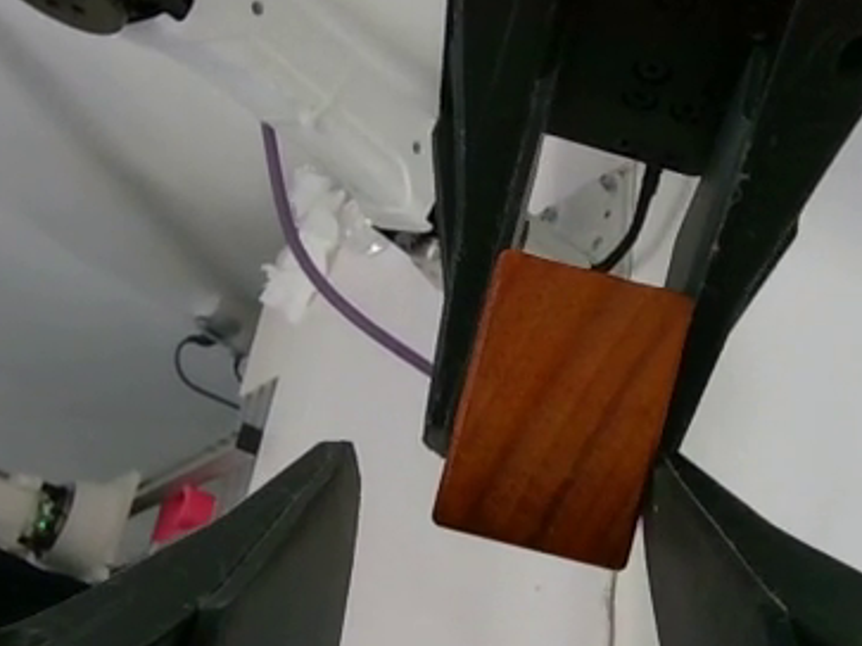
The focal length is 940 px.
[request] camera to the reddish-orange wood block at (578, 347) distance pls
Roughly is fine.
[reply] 14 cm
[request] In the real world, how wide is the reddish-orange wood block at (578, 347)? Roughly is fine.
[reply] 3 cm
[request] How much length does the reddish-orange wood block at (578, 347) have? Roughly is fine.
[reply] 4 cm
